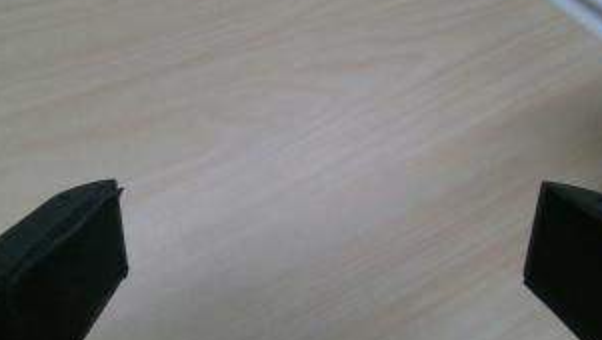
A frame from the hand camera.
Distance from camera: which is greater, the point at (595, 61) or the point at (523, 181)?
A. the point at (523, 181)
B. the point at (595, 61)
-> B.
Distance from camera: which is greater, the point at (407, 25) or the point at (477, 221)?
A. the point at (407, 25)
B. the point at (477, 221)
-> A.
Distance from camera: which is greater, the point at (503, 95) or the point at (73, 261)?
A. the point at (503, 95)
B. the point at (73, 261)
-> A.
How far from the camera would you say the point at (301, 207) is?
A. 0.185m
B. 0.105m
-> A.
